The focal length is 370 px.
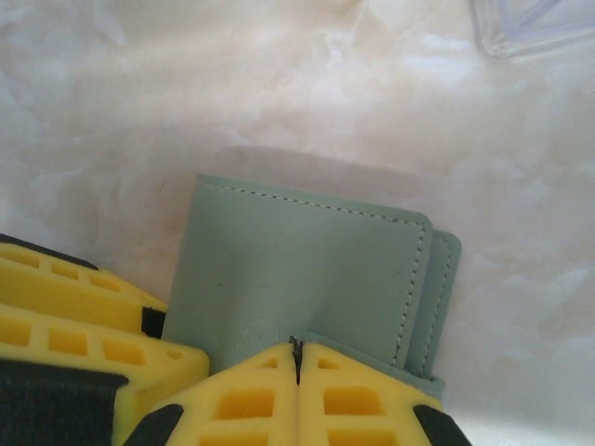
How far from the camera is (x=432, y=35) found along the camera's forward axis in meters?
0.110

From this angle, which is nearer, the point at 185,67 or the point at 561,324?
the point at 561,324

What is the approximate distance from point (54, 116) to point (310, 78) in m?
0.100

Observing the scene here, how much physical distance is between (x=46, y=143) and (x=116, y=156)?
0.032 metres

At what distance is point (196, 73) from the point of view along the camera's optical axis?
0.414ft

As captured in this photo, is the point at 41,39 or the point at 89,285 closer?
the point at 89,285

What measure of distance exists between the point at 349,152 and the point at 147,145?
0.235 feet

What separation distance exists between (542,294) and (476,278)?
0.059 feet

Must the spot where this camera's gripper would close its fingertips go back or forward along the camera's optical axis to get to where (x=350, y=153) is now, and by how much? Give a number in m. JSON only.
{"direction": "forward", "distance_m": 0.021}

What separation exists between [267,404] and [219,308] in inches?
1.61

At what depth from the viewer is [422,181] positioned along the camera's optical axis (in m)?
0.110

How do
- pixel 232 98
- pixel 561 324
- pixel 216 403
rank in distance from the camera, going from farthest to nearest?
1. pixel 232 98
2. pixel 561 324
3. pixel 216 403

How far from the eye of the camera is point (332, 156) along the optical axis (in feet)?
0.380

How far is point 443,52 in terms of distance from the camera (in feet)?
0.358

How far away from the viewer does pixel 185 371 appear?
8.7cm

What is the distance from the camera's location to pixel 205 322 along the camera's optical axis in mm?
107

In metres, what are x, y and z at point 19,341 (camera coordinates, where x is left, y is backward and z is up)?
(0.055, -0.072, -0.023)

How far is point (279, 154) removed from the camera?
0.120 meters

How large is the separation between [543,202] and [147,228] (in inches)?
4.97

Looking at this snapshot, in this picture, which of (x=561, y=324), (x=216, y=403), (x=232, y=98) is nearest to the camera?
(x=216, y=403)

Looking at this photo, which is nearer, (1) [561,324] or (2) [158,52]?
(1) [561,324]

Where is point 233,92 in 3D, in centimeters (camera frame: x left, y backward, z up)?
(2.2, -12.3, 4.5)

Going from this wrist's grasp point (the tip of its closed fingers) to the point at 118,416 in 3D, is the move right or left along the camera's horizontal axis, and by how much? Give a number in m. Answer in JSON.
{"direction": "left", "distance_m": 0.034}

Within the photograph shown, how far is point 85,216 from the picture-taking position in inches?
5.32

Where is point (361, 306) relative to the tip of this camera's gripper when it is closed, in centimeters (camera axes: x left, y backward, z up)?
(-1.6, -0.4, 1.4)

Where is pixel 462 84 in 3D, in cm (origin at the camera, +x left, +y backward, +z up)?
(-4.9, -10.8, 4.3)

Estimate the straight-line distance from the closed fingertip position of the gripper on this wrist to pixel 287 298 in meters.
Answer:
0.018
